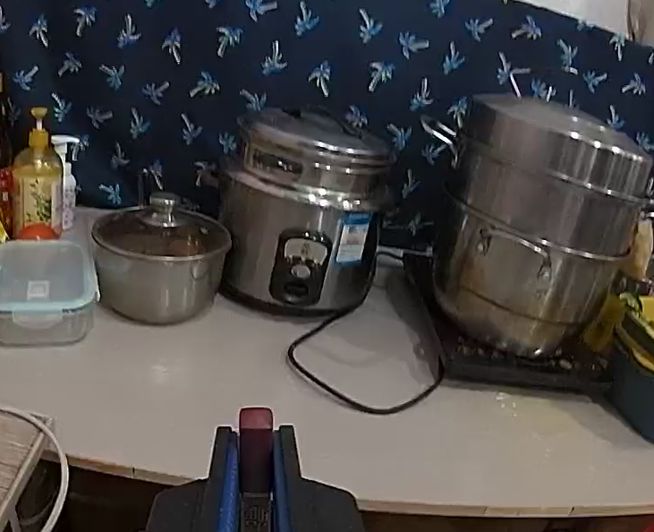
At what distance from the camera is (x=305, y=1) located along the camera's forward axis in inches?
33.45

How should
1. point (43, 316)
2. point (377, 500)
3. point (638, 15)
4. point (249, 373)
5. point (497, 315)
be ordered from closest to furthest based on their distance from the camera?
point (377, 500)
point (43, 316)
point (249, 373)
point (497, 315)
point (638, 15)

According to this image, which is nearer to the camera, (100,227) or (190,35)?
(100,227)

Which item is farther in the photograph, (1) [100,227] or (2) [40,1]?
(2) [40,1]

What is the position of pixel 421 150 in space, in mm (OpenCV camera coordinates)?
(178, -215, 999)

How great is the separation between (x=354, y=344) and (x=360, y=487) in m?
0.274

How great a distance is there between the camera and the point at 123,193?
102.2 centimetres

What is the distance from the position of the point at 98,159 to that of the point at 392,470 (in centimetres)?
79.2

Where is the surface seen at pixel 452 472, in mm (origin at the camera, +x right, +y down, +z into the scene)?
(140, 220, 557)

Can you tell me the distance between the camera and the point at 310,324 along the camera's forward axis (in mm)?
783

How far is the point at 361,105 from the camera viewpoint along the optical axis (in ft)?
3.063

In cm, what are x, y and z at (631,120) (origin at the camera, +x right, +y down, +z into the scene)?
(61.1, -29.1, 94.9)

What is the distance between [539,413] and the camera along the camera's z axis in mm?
691

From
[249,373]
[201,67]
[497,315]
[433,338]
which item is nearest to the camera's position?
[249,373]

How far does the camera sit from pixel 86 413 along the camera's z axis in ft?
1.693

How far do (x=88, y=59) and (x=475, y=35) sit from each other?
0.690 meters

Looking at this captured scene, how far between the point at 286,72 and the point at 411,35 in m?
0.226

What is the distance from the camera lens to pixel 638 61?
0.910m

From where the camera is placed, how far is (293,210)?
706 mm

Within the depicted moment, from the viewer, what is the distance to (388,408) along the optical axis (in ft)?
2.097

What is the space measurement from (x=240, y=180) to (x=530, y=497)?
1.750 feet

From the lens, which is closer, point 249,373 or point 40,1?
point 249,373

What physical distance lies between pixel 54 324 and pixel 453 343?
50.8 cm
